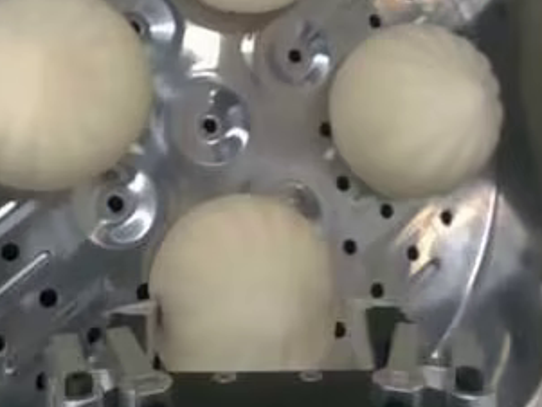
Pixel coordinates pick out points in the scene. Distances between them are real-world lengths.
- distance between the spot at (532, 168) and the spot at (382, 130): 7 centimeters
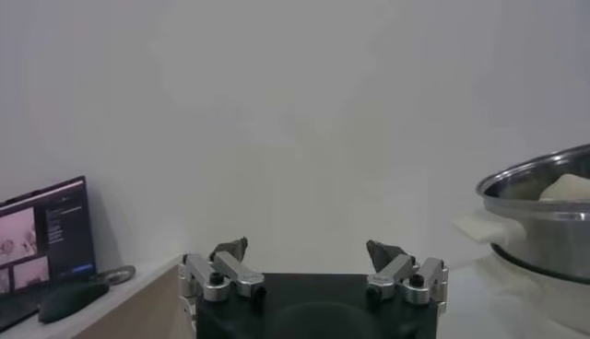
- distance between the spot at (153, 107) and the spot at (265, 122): 27 centimeters
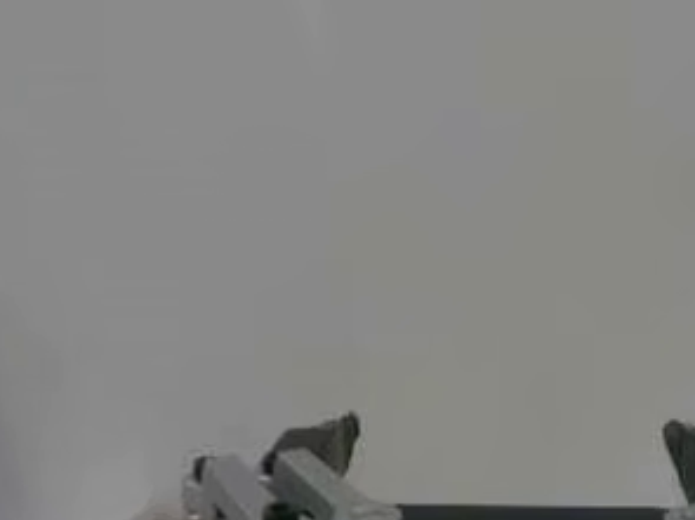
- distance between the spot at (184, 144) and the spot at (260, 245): 11 centimeters
